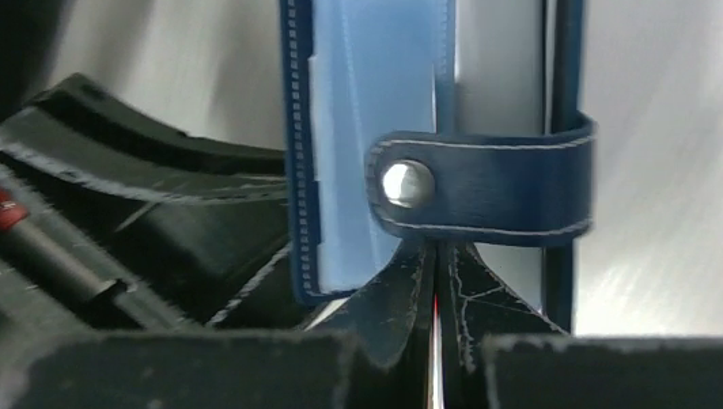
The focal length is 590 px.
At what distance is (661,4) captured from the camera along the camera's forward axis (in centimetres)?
16.0

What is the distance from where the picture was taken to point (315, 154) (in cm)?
17.4

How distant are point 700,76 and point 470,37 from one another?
74 mm

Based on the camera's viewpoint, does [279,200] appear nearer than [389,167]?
No

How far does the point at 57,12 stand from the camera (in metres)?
0.300

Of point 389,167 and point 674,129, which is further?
point 674,129

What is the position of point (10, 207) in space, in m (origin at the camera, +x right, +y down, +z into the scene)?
(-0.087, 0.000, 0.161)

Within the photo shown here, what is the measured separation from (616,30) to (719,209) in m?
0.063

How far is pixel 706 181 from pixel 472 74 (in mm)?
83

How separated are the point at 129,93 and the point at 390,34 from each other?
17.3 cm

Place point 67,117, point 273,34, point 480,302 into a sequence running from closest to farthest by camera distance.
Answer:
point 480,302, point 67,117, point 273,34

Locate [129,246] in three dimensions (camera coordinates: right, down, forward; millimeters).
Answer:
(-63, 11, 175)

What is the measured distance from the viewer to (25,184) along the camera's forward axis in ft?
0.524

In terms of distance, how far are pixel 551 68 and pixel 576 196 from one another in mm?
40

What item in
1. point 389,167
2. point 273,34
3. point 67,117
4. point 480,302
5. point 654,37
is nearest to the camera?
point 480,302

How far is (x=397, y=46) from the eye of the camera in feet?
0.529

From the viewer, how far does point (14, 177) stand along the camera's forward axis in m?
0.159

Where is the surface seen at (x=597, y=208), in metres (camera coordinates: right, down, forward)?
(0.077, 0.002, 0.183)

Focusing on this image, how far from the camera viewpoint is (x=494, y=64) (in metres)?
0.141

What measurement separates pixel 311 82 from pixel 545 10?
0.068 meters

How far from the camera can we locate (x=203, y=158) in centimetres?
19.9

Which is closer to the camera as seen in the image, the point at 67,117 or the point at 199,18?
the point at 67,117

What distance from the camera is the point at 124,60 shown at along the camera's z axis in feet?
0.941
